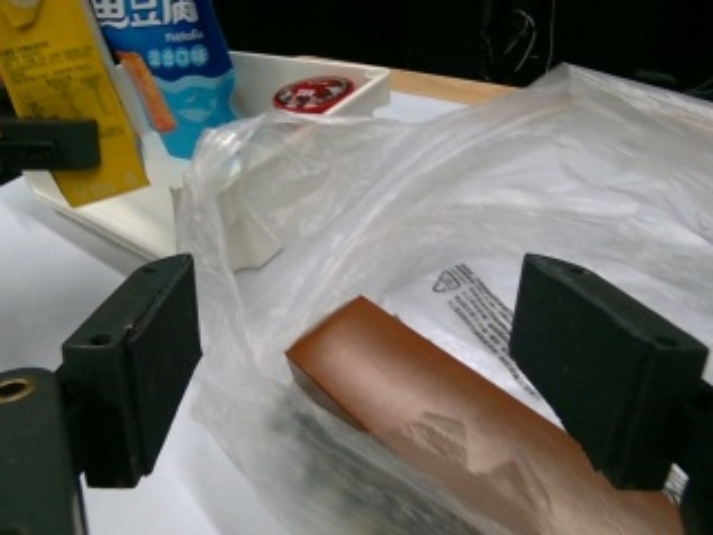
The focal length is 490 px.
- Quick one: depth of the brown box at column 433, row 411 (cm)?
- Roughly 18.2 cm from the viewpoint.
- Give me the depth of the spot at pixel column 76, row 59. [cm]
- Around 20.9 cm.
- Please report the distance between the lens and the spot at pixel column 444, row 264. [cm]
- Close to 31.6 cm.
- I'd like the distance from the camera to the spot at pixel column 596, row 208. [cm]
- It's 28.6 cm away.
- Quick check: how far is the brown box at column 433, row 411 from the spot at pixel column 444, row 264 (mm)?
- That's roughly 147 mm.
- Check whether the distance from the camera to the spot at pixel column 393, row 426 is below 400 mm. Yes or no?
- yes
